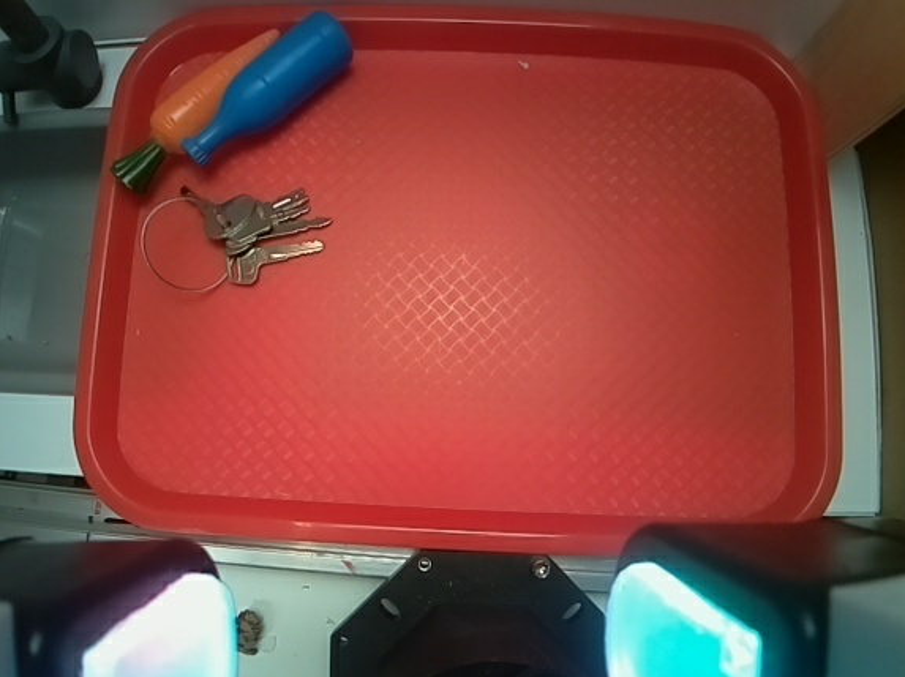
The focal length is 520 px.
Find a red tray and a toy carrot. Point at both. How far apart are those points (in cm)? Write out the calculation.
Red tray: at (553, 314), depth ≈ 29.0 cm
Toy carrot: at (195, 98), depth ≈ 28.3 cm
Offset in the image plane ≈ 23.5 cm
Depth offset = 29.0 - 28.3 = 0.7 cm
Straight-line distance = sqrt(offset in the image plane^2 + depth offset^2) = sqrt(23.5^2 + 0.7^2) = 23.5 cm
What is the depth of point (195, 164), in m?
0.306
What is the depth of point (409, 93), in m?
0.304
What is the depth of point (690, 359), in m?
0.285
